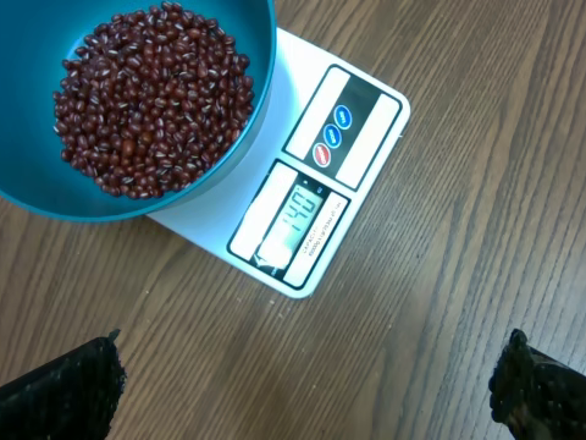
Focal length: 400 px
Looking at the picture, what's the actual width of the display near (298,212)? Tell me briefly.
My estimate is 2.0 cm.
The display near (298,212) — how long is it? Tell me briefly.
I'd put the display near (298,212) at 5.4 cm.
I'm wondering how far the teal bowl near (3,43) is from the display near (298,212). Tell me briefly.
I'd say 18.8 cm.
